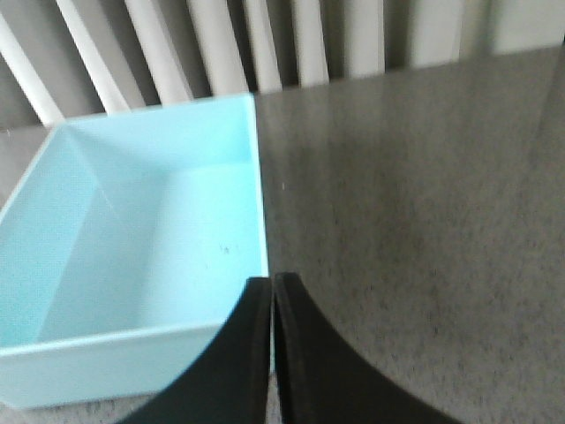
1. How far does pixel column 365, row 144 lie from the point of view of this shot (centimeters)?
56.8cm
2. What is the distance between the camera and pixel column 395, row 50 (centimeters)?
70.9cm
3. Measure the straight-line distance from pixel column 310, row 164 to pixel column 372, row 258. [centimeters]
16.9cm
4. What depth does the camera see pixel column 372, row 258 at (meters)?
0.429m
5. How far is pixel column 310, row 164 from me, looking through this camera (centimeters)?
55.3cm
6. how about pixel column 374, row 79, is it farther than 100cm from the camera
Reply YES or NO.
NO
